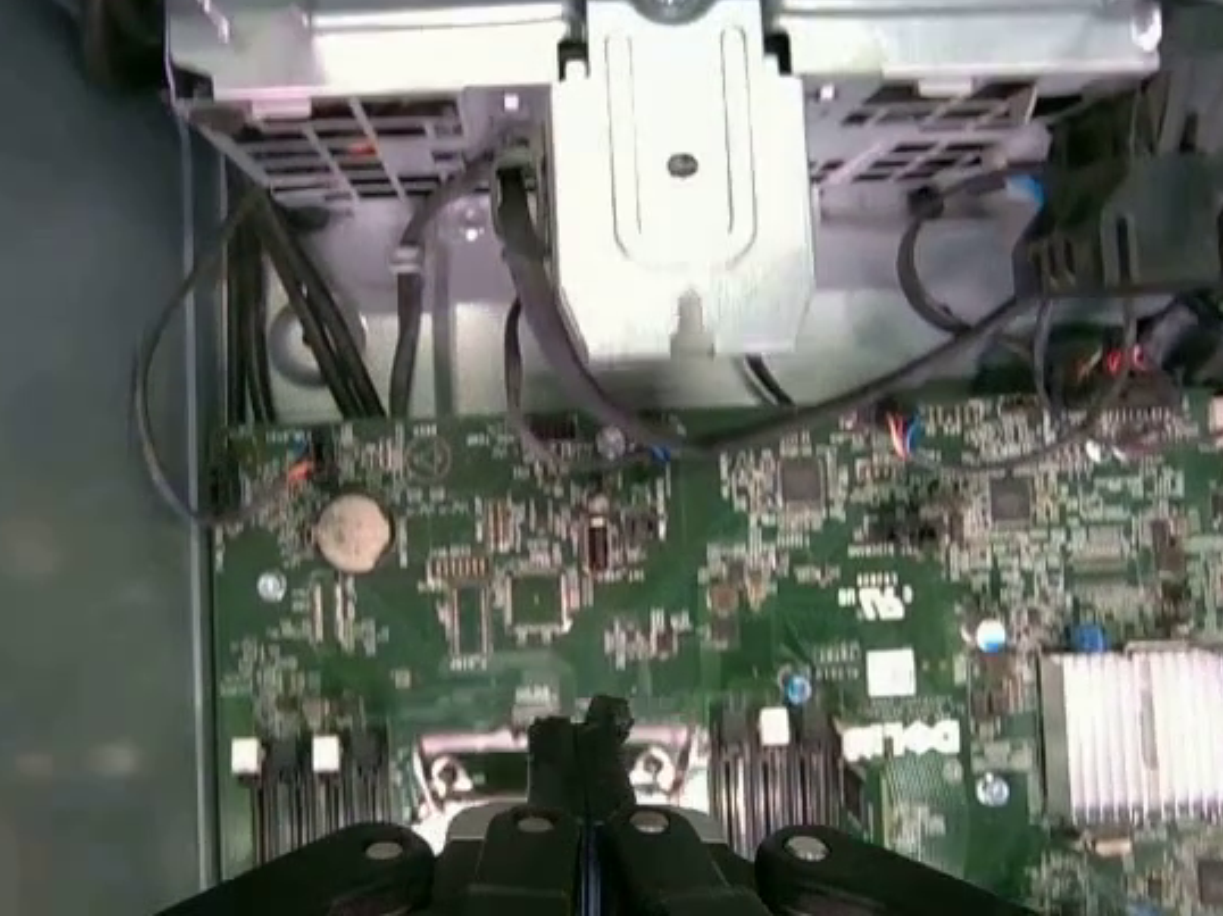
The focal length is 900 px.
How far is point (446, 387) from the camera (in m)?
0.267
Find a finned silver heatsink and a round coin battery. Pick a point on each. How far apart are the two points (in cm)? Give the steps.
Finned silver heatsink: pixel (1140, 737), depth ~ 24.0 cm
Round coin battery: pixel (353, 533), depth ~ 24.4 cm
Difference across the image ~ 21.9 cm
Depth difference = 24.4 - 24.0 = 0.4 cm
Straight-line distance = sqrt(difference across the image**2 + depth difference**2) = sqrt(21.9**2 + 0.4**2) = 21.9 cm
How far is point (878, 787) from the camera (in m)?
0.224
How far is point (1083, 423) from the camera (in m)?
0.238
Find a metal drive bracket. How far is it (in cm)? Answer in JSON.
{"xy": [683, 164], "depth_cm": 17.1}
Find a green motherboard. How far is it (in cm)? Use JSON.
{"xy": [548, 598], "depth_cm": 24.9}
